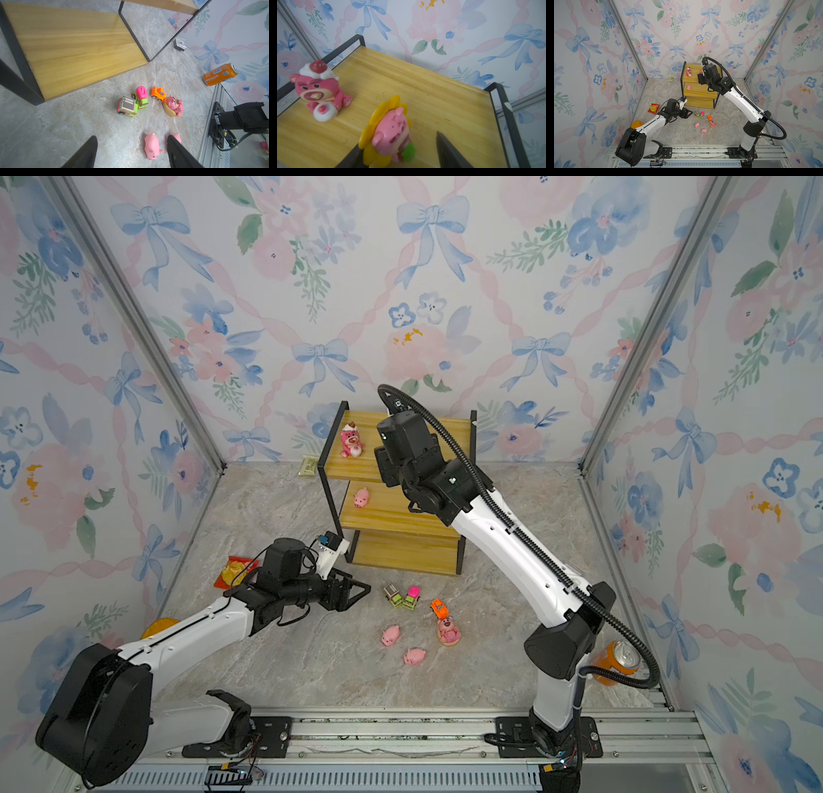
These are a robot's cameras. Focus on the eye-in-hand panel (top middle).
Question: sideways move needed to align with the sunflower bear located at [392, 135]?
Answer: 0.008 m left, roughly.

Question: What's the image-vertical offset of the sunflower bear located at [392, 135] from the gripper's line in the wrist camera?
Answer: Around 0.028 m up, I think.

